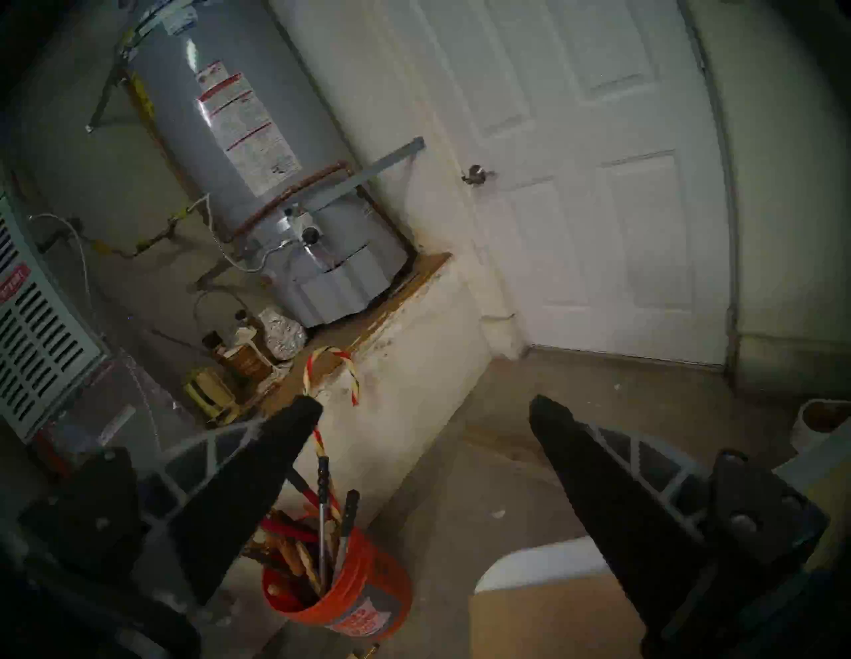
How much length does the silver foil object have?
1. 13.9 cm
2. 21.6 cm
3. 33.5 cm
2.

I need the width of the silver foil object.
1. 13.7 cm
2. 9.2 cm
1.

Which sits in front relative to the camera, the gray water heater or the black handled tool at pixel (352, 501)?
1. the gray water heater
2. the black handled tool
2.

